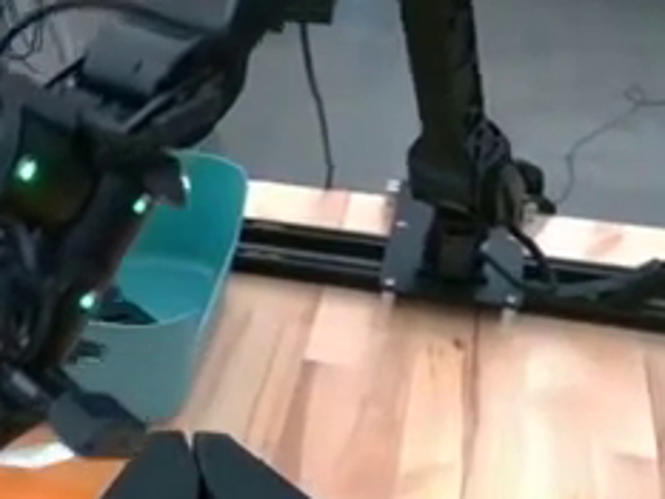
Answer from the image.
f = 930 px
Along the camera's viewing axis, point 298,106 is 3249 mm out.
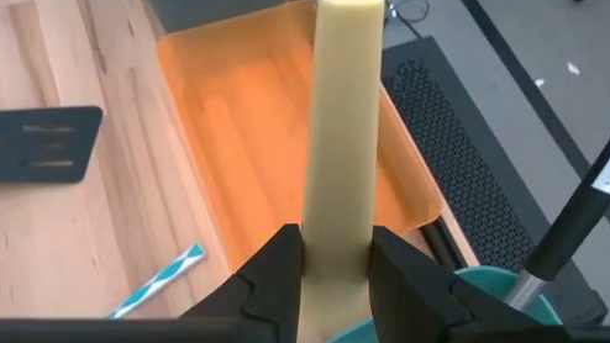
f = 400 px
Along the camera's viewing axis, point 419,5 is 1624 mm out.
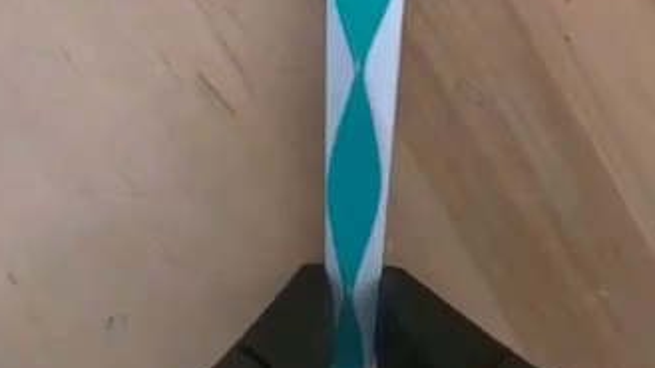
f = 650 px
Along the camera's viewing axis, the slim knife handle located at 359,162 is 100 mm out.
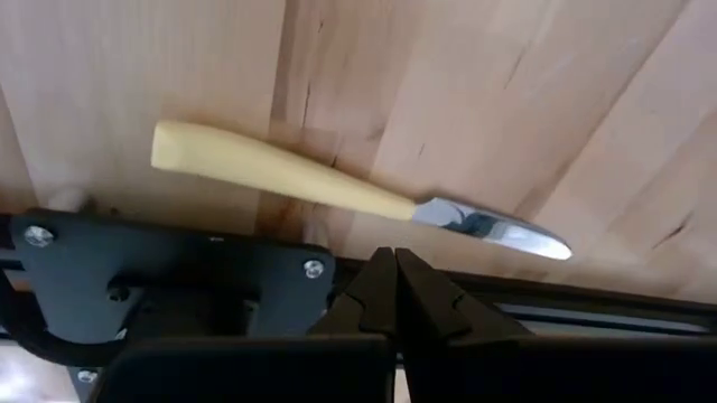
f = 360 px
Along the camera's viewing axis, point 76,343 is 168 mm out.
